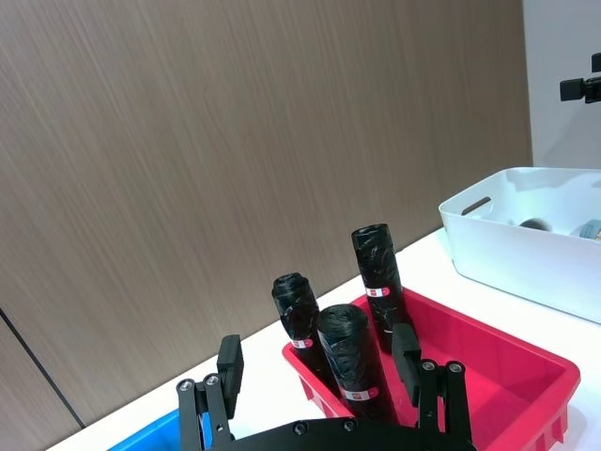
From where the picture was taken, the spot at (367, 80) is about 619 mm away.
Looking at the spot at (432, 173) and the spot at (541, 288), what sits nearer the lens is the spot at (541, 288).
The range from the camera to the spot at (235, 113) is 534 mm.
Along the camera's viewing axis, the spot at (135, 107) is 476 mm out.
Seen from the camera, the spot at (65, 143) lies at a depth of 450 mm.
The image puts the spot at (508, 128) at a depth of 790 mm.
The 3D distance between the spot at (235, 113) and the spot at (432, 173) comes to 403 mm.
